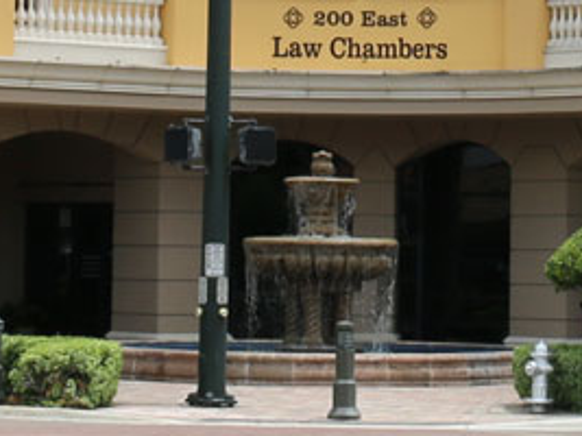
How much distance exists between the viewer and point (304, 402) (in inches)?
976

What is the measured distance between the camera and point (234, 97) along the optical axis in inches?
1258

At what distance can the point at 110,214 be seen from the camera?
36200 millimetres

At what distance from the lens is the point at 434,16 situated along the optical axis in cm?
3231

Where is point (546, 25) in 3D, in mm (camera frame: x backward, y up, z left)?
(-31679, 2529, -3343)

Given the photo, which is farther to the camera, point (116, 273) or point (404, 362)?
point (116, 273)

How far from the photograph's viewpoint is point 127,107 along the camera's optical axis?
31184 millimetres

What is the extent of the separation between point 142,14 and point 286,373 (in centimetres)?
677

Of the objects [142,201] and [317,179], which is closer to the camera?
[317,179]

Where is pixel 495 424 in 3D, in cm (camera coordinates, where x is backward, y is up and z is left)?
(-2209, -188, -187)

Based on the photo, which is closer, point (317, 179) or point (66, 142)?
point (317, 179)

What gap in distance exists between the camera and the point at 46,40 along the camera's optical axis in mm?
30911

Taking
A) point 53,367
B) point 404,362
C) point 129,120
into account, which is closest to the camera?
point 53,367

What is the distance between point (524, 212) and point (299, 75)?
3644mm

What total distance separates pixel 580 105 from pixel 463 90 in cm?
174

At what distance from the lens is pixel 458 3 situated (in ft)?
106

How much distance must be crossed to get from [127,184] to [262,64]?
2.72m

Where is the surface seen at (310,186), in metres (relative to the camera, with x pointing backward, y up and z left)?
(-27.74, 0.36, -0.23)

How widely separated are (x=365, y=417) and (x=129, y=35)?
33.3 ft

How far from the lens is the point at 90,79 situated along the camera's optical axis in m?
30.8

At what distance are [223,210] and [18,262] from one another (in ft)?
47.9

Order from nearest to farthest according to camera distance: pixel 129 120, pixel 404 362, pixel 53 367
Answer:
pixel 53 367
pixel 404 362
pixel 129 120

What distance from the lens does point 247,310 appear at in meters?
33.9
